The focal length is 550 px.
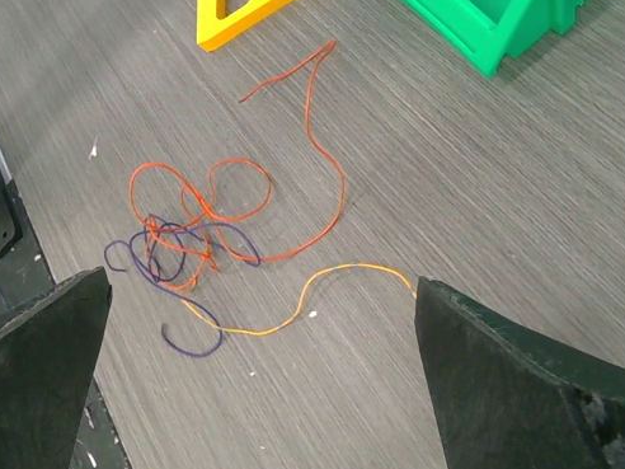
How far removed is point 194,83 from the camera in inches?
18.61

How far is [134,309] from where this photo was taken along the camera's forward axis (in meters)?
0.45

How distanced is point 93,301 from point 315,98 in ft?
1.02

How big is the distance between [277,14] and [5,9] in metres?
0.40

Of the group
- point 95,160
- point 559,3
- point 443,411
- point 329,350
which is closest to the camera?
point 443,411

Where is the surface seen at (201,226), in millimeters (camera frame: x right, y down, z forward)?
(-90, -6, 437)

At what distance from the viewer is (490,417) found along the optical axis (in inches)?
4.08

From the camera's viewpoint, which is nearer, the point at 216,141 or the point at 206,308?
the point at 206,308

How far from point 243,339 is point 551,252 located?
213 mm

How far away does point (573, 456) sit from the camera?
0.08 metres

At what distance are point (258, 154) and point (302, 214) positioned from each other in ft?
0.21

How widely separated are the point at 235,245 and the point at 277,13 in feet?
0.65

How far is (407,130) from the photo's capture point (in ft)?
1.25

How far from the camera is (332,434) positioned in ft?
1.18

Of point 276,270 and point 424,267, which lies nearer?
point 424,267

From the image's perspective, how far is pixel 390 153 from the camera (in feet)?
1.26

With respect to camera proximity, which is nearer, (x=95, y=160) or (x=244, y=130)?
(x=244, y=130)

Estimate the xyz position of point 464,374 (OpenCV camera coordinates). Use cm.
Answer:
(3.1, 2.9, 11.7)

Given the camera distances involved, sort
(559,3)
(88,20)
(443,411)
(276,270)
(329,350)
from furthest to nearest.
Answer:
(88,20) → (276,270) → (329,350) → (559,3) → (443,411)

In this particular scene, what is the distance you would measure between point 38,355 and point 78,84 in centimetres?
50.6

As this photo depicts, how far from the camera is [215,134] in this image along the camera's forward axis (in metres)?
0.45

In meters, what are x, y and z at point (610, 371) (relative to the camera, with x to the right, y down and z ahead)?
(0.047, 0.022, 0.090)

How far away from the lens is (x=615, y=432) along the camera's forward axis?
2.69 inches
